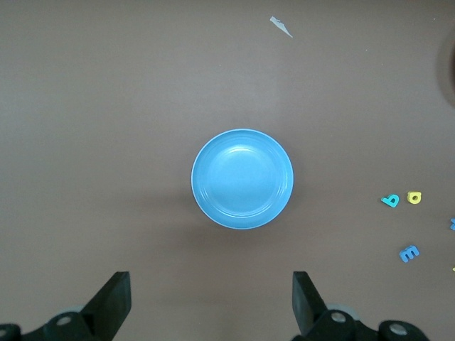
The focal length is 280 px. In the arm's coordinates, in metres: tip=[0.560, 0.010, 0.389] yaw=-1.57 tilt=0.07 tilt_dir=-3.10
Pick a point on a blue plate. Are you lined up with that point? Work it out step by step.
Blue plate: at (242, 174)
Spot straight below the gripper: (224, 173)
Offset right in the picture ≈ 0.037 m
Offset up in the picture ≈ -0.003 m
Picture right, in the arm's axes = (cos(yaw), sin(yaw)) = (cos(-1.57), sin(-1.57)) = (0.001, -1.000)
Picture up, in the arm's axes = (-sin(yaw), cos(yaw)) = (1.000, 0.001)
Move = offset right × picture right + offset up × picture up = 0.037 × (0.001, -1.000) + (-0.003) × (1.000, 0.001) = (-0.003, -0.037) m
New position = tip + move = (0.560, 0.010) + (-0.003, -0.037) = (0.557, -0.027) m
Distance to move = √((-0.003)² + (-0.037)²) = 0.037 m
Lined up (within 0.02 m)? 0.037 ≥ 0.02, so no
